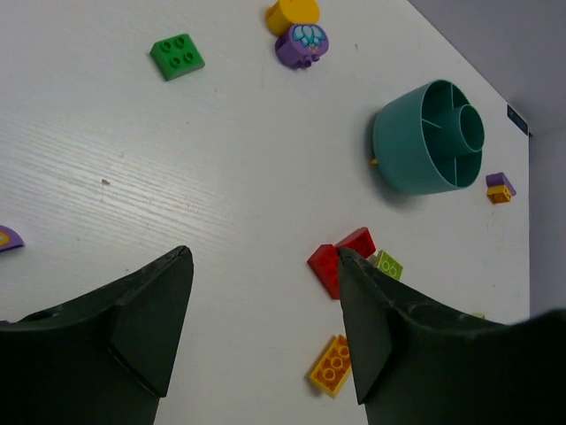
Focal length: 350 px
would moving the teal dish at column 429, row 135 left put more distance between it and the gripper? Answer yes or no.
No.

in this photo, which way does the teal dish at column 429, row 135 have to slide to end up at the dark green brick at column 175, row 55: right or left?
Left.

The direction from the teal dish at column 429, row 135 to the dark green brick at column 175, row 55 in the image: down or up?
Up.

